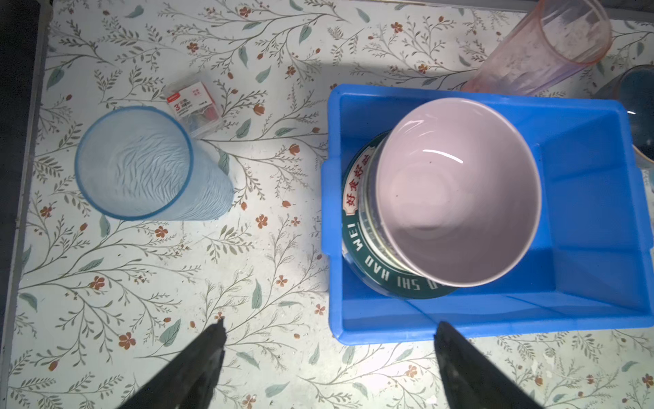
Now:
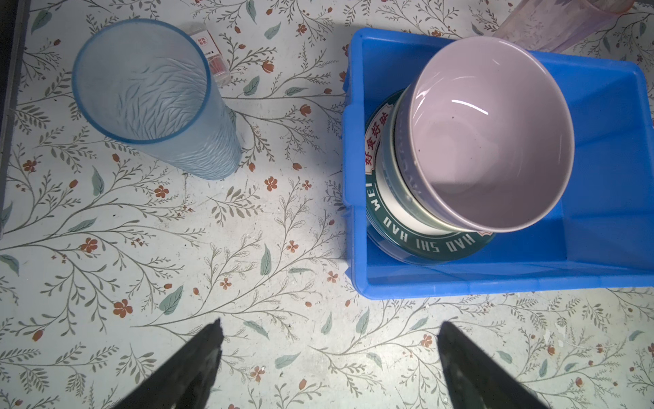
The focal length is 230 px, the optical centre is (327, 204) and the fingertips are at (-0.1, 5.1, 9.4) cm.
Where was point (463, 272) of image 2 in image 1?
[441, 311]
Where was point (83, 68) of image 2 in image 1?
[84, 153]
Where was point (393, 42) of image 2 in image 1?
[370, 95]
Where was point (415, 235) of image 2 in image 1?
[397, 272]
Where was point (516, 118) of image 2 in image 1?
[488, 168]
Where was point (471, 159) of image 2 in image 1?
[448, 202]
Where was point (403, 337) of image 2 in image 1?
[389, 368]
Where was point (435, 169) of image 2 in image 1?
[413, 212]
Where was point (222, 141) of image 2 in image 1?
[211, 196]
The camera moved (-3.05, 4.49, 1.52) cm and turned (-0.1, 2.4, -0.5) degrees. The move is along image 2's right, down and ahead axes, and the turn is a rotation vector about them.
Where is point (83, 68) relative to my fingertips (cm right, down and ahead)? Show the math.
In image 1: (84, 153)
Lens distortion: small
Corrected for the turn = (84, 153) rotated by (0.1, -2.4, 0.5) degrees = (63, 148)
Parallax in y = 148 − 68 = 80 px
Pixels from centre = 148 − 204 = -56 px
Depth = (focal length × move down − pixels from centre × move ahead) ÷ parallax = (230 × 4.49 − (-56) × 1.52) ÷ 80 = (1032.7 − (-85.12)) ÷ 80 = 1117.82 ÷ 80 = 14.0 cm
Right of the camera ≈ -14.9 cm
Down from the camera ≈ -7.8 cm
From the fingertips = (right, down, depth) − fingertips = (-14.9, -7.8, 14.0) − (-0.1, 5.1, 9.4) = (-14.8, -12.9, 4.6) cm
Between the fingers? no
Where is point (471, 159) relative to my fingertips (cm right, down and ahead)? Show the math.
In image 1: (448, 202)
Lens distortion: small
Corrected for the turn = (448, 202) rotated by (0.1, -2.4, 0.5) degrees = (436, 203)
Parallax in y = 203 − 159 = 44 px
Pixels from centre = 203 − 204 = -1 px
Depth = (focal length × move down − pixels from centre × move ahead) ÷ parallax = (230 × 4.49 − (-1) × 1.52) ÷ 44 = (1032.7 − (-1.52)) ÷ 44 = 1034.22 ÷ 44 = 23.5 cm
Right of the camera ≈ 14.8 cm
Down from the camera ≈ -4.3 cm
From the fingertips = (right, down, depth) − fingertips = (14.8, -4.3, 23.5) − (-0.1, 5.1, 9.4) = (14.9, -9.4, 14.1) cm
Between the fingers? no
